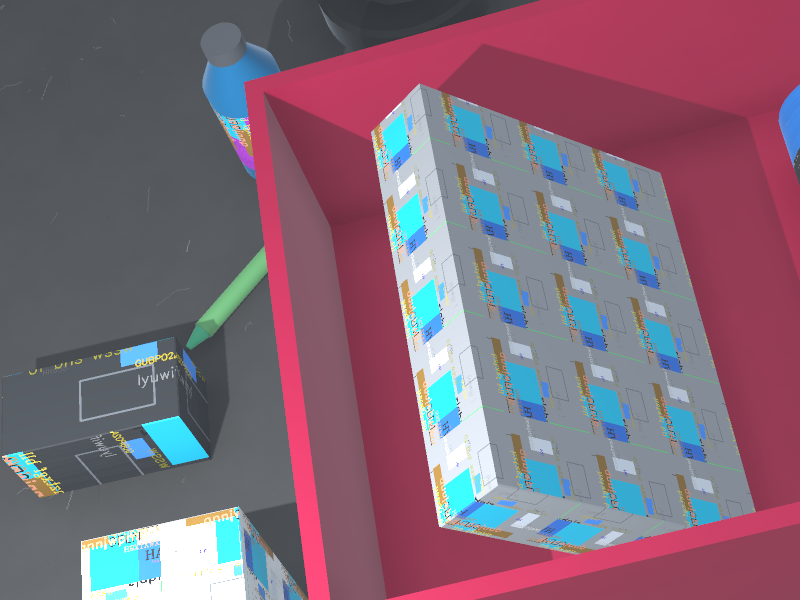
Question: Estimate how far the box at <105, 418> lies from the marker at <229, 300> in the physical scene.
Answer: Approximately 0.14 metres

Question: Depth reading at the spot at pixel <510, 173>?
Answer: Approximately 1.14 metres

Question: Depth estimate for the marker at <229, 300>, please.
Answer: Approximately 1.31 metres

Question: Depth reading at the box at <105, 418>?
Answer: Approximately 1.22 metres

